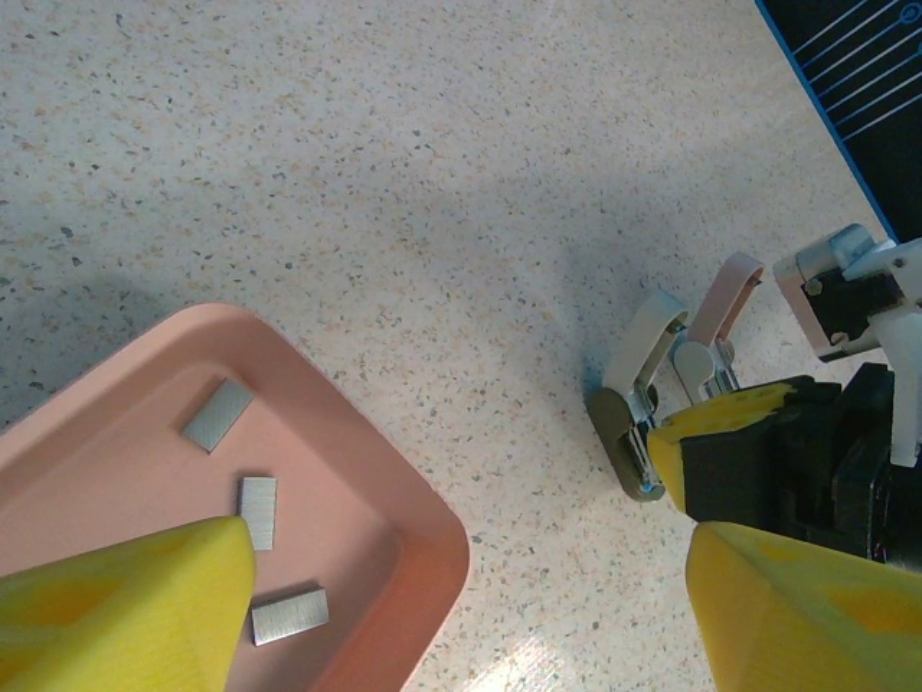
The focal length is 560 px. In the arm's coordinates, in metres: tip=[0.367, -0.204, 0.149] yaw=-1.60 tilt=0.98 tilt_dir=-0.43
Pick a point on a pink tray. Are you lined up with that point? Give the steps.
Pink tray: pixel (101, 469)
Going straight down, the gripper lands at: (282, 564)
Gap right in the picture: about -0.063 m
Gap up in the picture: about 0.027 m
Picture right, in the arm's axes = (cos(yaw), sin(yaw)) = (cos(-1.60), sin(-1.60)) = (-0.029, -1.000)
Picture up, in the arm's axes = (-sin(yaw), cos(yaw)) = (1.000, -0.029)
Move = gap right * picture right + gap up * picture up = -0.063 * (-0.029, -1.000) + 0.027 * (1.000, -0.029) = (0.029, 0.062) m
Target = tip + move = (0.367, -0.204) + (0.029, 0.062) = (0.396, -0.142) m
Distance to move = sqrt(0.029^2 + 0.062^2) = 0.068 m
Lined up (within 0.02 m)? 0.068 >= 0.02, so no
